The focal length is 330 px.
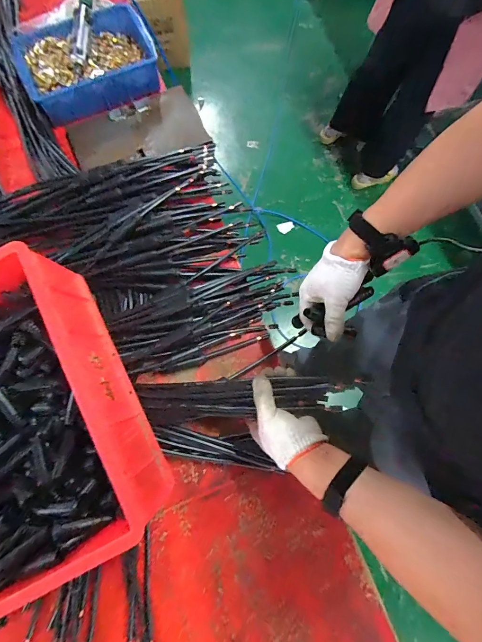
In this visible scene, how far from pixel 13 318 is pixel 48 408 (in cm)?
14.1

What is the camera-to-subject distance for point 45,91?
0.71m

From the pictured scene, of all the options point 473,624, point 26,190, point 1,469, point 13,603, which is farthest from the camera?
point 26,190

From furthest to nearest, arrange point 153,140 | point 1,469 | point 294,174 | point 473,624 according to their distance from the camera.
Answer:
point 294,174 → point 153,140 → point 1,469 → point 473,624

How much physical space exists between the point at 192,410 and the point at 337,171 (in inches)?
66.11

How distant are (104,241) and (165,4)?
1650 millimetres

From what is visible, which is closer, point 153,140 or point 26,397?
point 26,397

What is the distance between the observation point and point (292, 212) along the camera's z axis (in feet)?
5.40

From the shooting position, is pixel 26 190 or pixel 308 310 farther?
pixel 26 190

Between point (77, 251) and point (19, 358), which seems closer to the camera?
point (19, 358)

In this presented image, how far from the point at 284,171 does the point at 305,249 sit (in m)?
0.46

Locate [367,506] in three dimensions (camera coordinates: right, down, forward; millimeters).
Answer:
(143, 209, 376)

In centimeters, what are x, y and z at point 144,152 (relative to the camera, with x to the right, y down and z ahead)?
(-22.1, -38.6, 73.6)

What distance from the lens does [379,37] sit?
4.192ft

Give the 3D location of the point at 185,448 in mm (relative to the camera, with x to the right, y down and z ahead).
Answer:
(-93, 214, 556)

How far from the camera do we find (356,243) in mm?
445

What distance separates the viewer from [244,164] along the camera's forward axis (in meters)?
1.66

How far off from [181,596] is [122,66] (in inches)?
42.33

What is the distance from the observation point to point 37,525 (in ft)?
1.37

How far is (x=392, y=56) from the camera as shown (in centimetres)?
135.0

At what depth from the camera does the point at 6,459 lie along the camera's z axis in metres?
0.46

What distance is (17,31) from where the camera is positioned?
2.514 feet

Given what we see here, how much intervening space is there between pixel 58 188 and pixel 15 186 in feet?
0.55
